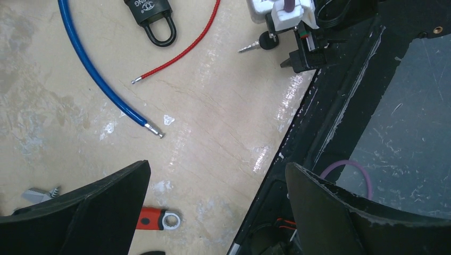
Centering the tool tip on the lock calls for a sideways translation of 93 mm left.
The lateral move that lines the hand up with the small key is 61 mm right.
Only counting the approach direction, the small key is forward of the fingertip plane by 246 mm.
